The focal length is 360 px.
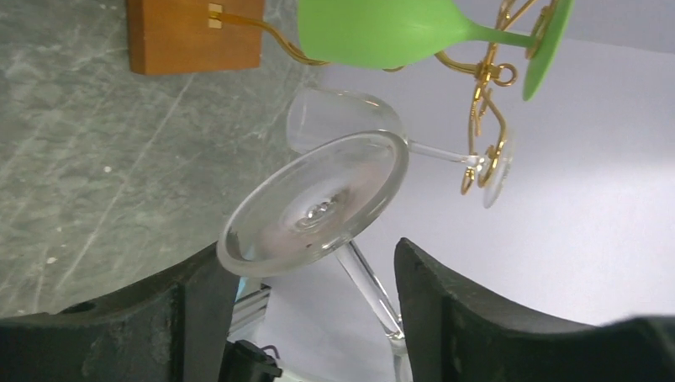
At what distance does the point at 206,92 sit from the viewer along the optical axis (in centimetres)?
45.9

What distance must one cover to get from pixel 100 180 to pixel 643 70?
0.942m

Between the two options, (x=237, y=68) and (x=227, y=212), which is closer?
(x=237, y=68)

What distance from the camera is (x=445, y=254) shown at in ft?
2.561

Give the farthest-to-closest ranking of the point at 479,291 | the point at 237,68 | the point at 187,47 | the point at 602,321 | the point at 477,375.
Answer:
the point at 602,321 → the point at 237,68 → the point at 187,47 → the point at 479,291 → the point at 477,375

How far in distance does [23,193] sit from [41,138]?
4.5cm

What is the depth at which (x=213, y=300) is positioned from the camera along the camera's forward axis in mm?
109

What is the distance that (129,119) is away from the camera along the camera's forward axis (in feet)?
1.175

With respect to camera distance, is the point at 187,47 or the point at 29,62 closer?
the point at 29,62

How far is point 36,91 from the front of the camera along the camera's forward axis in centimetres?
27.0

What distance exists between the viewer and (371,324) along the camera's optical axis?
2.642ft

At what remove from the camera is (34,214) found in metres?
0.292

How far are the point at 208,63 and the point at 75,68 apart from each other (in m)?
0.151

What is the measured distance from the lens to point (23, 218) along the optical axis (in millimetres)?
285

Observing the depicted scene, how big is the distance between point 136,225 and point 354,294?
0.530 meters

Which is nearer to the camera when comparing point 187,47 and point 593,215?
point 187,47

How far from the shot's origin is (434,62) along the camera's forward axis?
0.816m

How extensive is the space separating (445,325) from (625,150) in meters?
0.849

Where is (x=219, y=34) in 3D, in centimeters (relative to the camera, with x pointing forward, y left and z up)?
(42.2, 13.8, 18.3)

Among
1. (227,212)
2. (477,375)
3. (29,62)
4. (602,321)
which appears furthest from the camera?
(602,321)

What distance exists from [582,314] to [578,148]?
0.331 metres

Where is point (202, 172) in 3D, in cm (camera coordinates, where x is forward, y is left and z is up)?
(49.6, 18.6, 2.6)

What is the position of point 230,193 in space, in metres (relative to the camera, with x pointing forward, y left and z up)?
(0.583, 0.172, -0.005)
